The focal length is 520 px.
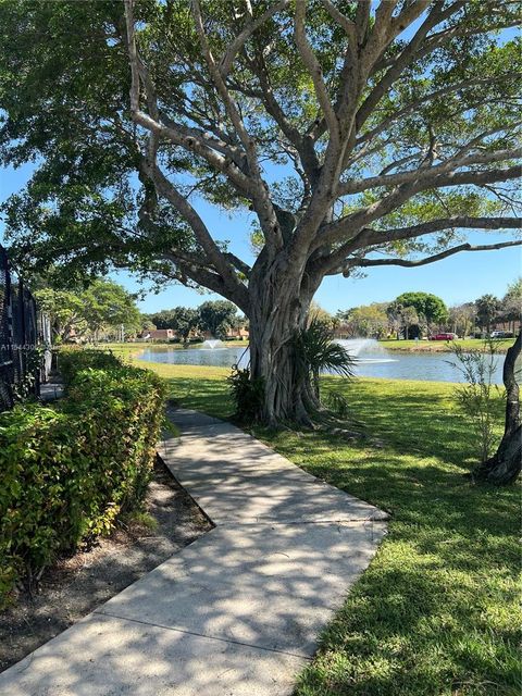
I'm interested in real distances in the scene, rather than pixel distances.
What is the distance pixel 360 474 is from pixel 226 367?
24.5 metres

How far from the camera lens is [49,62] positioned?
8.29 meters

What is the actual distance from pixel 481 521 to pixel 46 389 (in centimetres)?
981

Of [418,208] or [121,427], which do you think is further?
[418,208]

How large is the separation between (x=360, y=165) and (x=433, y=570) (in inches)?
520

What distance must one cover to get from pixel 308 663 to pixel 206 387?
1414 cm

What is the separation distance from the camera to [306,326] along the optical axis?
9.84 m

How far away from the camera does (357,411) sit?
11.6 metres

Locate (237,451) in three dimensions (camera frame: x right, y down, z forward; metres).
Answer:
(-0.32, 1.42, 7.19)

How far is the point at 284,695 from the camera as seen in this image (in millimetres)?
2316

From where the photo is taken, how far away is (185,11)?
8.54m

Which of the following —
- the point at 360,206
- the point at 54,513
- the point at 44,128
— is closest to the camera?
the point at 54,513

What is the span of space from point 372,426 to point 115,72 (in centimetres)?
766

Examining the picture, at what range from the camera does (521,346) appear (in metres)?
5.65

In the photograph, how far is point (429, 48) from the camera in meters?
8.59

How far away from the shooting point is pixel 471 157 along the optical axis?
23.3ft

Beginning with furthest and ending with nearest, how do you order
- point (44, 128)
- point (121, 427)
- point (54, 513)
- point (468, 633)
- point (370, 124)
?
point (370, 124), point (44, 128), point (121, 427), point (54, 513), point (468, 633)

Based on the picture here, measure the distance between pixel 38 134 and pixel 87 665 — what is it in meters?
9.64

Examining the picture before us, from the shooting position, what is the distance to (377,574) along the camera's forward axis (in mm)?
3414

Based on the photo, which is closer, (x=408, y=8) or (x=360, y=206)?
(x=408, y=8)

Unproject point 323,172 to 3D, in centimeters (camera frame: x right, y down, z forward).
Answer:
(86, -243, 725)

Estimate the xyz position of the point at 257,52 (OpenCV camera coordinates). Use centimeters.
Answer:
(-7, -528, 938)

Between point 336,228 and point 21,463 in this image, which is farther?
point 336,228
